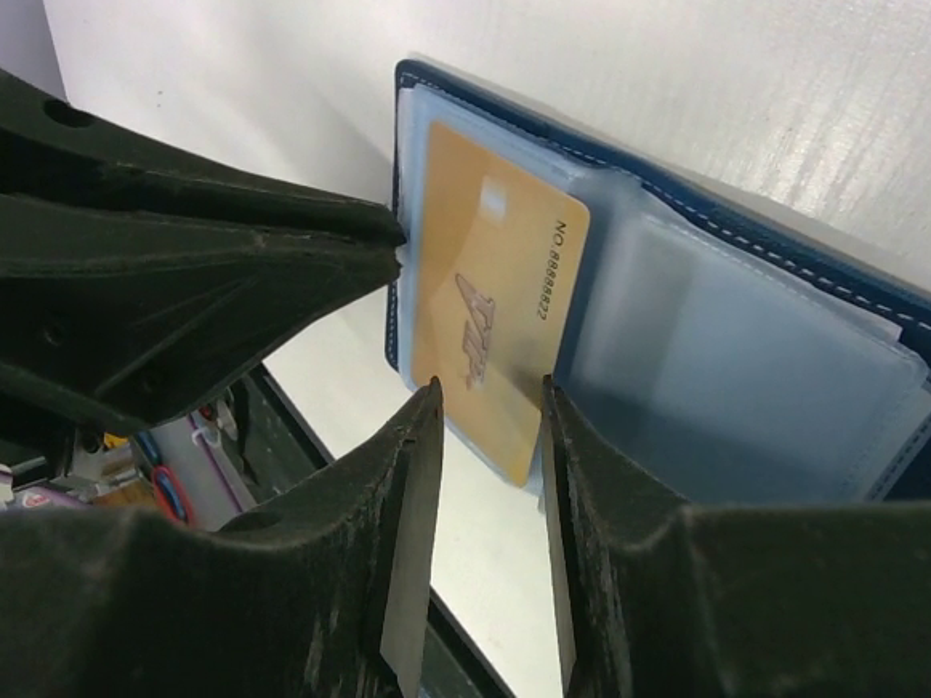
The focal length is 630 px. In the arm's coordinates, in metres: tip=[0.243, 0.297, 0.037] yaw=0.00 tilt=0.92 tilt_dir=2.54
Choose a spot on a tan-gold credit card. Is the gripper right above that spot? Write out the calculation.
Tan-gold credit card: at (503, 234)
Where the gripper would land: (526, 384)
Offset right in the image ≈ -0.006 m
Offset up in the image ≈ 0.037 m
Image right, in the arm's axes = (cos(yaw), sin(yaw)) = (cos(0.00), sin(0.00)) = (1.000, 0.000)
Image up, in the arm's axes = (-sin(yaw), cos(yaw)) = (0.000, 1.000)
Move = offset right * image right + offset up * image up = -0.006 * (1.000, 0.000) + 0.037 * (0.000, 1.000) = (-0.006, 0.037) m
Goal = tip + move = (0.243, 0.297) + (-0.006, 0.037) = (0.237, 0.334) m
Distance to move = sqrt((-0.006)^2 + 0.037^2) = 0.037 m
Lined up (within 0.02 m)? 0.037 >= 0.02, so no
